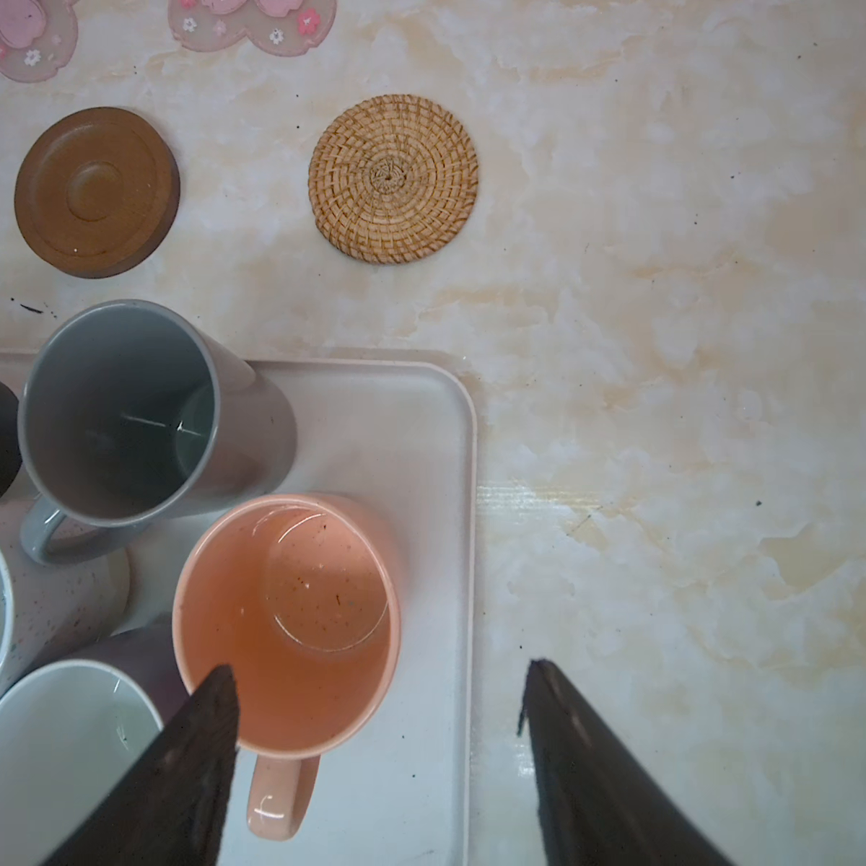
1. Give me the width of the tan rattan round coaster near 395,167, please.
Roughly 10.6 cm.
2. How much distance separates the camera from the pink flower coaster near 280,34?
Roughly 33.0 cm.
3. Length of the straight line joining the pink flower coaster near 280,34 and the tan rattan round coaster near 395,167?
Roughly 12.7 cm.
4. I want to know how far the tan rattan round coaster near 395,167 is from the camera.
Roughly 30.6 cm.
